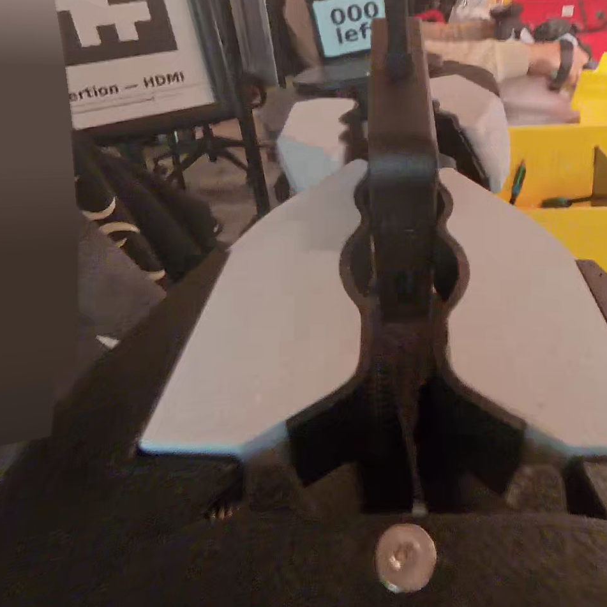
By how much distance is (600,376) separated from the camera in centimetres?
6.9

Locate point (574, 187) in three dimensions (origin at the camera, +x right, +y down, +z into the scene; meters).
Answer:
(0.315, -0.134, 0.537)

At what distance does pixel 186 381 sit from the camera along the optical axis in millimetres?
79

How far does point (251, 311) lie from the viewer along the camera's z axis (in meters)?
0.088

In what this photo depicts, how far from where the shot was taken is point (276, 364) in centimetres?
7.9

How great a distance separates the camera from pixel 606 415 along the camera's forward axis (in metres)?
0.065

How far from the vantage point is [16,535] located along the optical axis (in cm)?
6.8

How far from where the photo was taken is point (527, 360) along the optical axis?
0.073 metres

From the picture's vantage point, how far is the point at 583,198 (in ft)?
1.756

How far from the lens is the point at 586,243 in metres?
0.373
